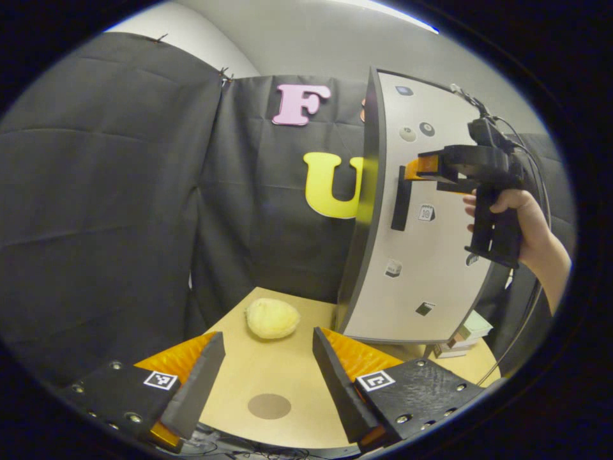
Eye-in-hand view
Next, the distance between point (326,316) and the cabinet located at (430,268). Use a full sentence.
Measured point to point, point (326,316) and the cabinet located at (430,268) are 51.3 cm apart.

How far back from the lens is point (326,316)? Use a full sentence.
The z-distance from the camera to point (326,316) is 77.6 cm.

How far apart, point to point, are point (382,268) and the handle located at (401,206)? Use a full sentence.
Measured in 3D, the distance from point (382,268) to the handle located at (401,206) is 16.0 cm.

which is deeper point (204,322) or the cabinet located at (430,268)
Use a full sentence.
Of point (204,322) and the cabinet located at (430,268), the more remote from the camera is point (204,322).

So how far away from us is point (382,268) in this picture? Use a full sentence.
The image puts point (382,268) at a depth of 43.9 cm.

